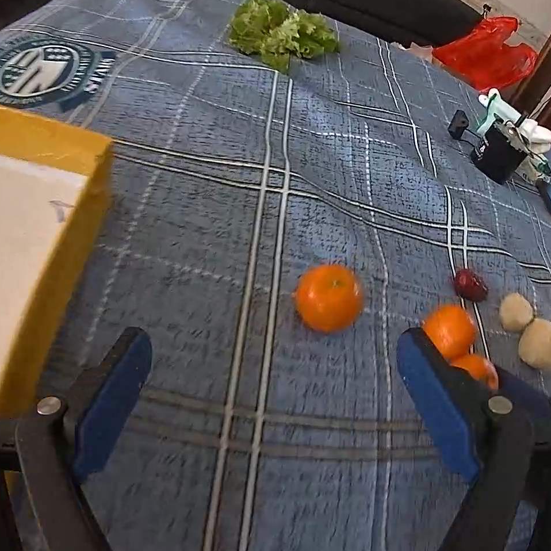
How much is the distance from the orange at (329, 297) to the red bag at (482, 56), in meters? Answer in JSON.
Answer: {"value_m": 1.132}
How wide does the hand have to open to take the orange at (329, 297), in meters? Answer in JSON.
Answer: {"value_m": 0.034}
